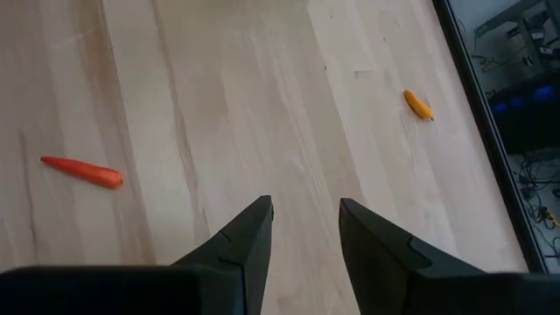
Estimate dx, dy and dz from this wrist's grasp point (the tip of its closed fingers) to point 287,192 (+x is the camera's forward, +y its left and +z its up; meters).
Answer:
(0.189, 0.005, -0.016)

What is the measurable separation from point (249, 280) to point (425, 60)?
50.9 centimetres

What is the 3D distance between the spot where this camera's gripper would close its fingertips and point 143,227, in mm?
178

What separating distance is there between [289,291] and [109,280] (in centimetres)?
26.6

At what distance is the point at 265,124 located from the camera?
304 mm

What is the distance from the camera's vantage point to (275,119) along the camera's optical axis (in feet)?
1.02

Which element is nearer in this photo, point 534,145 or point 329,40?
point 329,40

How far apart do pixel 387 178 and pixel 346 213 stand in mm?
293

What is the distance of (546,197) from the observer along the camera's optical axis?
2.22 metres

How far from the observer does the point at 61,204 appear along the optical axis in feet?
0.69

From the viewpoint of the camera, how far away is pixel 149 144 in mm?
248

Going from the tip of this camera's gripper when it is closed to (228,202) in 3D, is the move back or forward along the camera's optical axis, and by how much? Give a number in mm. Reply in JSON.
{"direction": "forward", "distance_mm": 158}

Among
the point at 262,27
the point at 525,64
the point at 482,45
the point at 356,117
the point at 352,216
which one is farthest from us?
the point at 525,64

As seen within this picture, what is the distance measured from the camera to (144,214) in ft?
0.77

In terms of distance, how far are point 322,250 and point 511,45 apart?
10.859 ft

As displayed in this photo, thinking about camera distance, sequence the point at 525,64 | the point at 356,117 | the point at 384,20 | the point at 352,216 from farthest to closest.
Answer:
the point at 525,64, the point at 384,20, the point at 356,117, the point at 352,216

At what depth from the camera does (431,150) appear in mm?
421

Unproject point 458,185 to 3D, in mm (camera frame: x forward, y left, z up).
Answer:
(431, -269, -41)

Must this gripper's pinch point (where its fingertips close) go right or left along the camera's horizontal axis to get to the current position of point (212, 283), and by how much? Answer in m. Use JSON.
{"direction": "left", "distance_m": 0.020}

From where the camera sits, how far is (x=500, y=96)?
2.12 m

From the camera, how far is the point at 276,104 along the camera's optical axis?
31.7 cm

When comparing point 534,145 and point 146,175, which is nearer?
point 146,175

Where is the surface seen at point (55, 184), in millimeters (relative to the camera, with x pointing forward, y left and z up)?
(211, 170, -19)

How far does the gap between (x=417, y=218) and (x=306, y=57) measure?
0.25 metres

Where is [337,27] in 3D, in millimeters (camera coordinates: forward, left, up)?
(390, -76, 181)

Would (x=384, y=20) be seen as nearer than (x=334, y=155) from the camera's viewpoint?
No
